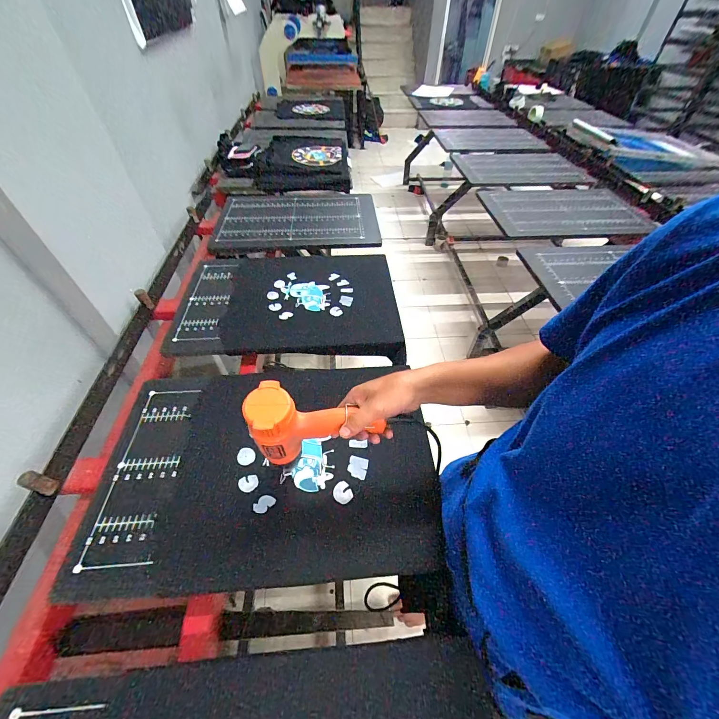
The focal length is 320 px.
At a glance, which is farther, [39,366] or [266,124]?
[266,124]

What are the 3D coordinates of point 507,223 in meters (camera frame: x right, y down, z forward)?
(0.595, -0.546, 1.278)

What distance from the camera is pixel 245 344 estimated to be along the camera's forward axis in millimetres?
824

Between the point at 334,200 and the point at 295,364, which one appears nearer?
the point at 295,364

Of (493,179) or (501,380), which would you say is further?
(493,179)

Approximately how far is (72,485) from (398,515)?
0.577 meters

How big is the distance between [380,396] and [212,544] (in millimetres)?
370

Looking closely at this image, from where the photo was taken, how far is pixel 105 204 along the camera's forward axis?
3.074 feet

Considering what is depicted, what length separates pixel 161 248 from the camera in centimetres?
104.1

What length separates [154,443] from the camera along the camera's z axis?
0.616 meters

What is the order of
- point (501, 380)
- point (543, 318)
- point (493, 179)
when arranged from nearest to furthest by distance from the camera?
point (501, 380) < point (493, 179) < point (543, 318)

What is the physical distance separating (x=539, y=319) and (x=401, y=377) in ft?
6.870

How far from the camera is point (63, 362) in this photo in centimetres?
74.2

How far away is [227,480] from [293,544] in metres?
0.164

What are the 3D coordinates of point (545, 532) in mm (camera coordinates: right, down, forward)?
(232, 215, 397)

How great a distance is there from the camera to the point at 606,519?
37.6 centimetres

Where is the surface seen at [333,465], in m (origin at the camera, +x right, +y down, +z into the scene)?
(-0.048, 0.197, 0.592)

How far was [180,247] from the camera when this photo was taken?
3.598 ft

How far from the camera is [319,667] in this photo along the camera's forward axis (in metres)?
0.433

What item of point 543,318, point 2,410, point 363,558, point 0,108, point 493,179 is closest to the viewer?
point 363,558

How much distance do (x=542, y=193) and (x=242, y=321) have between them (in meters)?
1.498

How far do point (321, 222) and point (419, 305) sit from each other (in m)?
1.292

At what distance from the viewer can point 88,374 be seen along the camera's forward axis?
78.7 centimetres
